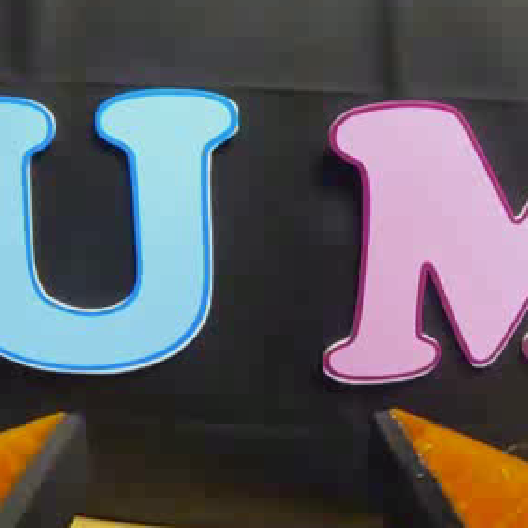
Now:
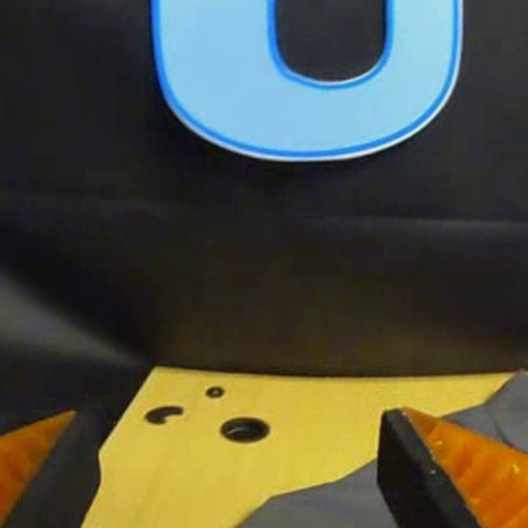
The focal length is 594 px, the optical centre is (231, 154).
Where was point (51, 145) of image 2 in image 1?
out of view
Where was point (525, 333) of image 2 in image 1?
[328, 504]
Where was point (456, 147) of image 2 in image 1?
[223, 363]
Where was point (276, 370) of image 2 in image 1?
[98, 516]
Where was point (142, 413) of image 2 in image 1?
out of view
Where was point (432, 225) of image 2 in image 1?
[203, 429]
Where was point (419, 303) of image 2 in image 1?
[208, 488]
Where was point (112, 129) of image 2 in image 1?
out of view
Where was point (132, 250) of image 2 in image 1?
out of view
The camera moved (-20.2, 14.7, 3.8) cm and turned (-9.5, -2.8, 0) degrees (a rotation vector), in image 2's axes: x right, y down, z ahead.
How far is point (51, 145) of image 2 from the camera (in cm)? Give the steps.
In image 1: out of view, so can't triangulate
Depth by eye ≈ 58.2 cm
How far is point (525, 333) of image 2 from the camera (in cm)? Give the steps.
In image 1: (328, 504)
Lens distortion: too large to triangulate
Depth by eye ≈ 61.7 cm
